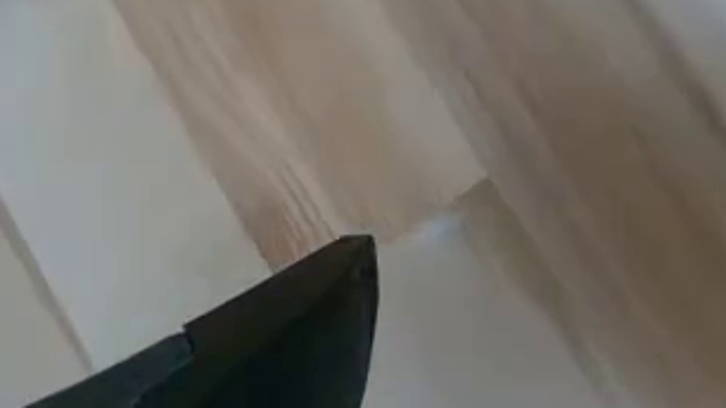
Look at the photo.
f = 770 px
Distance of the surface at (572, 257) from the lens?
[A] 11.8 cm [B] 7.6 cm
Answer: A
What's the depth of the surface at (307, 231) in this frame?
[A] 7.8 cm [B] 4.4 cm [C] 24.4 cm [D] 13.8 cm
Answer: D
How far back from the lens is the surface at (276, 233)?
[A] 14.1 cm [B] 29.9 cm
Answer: A
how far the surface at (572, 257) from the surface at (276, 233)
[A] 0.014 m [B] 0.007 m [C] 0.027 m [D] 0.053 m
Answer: D
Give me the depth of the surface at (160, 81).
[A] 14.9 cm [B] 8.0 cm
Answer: A
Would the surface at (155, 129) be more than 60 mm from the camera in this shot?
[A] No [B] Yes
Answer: B
